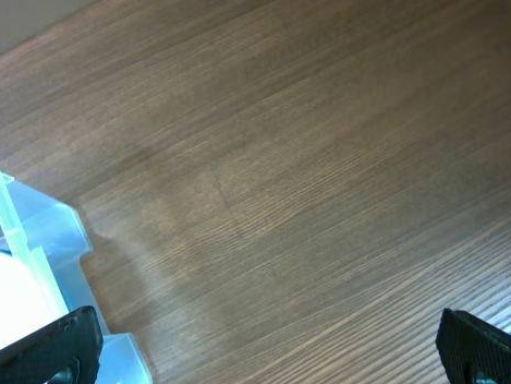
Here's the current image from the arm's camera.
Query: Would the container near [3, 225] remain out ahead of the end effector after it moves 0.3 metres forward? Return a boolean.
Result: False
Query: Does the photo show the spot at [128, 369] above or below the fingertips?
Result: Below
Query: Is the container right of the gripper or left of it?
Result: Left
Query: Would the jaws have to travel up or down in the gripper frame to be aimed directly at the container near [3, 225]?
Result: Down
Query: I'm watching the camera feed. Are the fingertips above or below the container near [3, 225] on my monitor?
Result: Below
